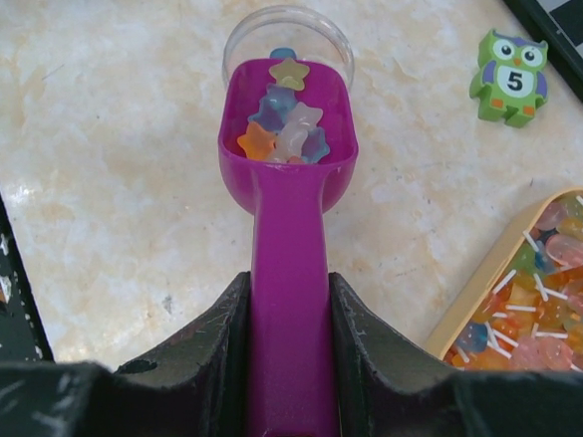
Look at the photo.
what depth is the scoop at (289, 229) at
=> Its depth is about 134 millimetres.
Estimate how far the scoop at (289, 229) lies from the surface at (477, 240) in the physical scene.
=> About 225 millimetres apart.
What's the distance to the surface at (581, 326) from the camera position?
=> The depth is 273 millimetres.
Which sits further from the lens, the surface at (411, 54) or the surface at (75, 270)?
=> The surface at (411, 54), it's more distant.
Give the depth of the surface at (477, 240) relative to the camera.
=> It's about 312 millimetres away.
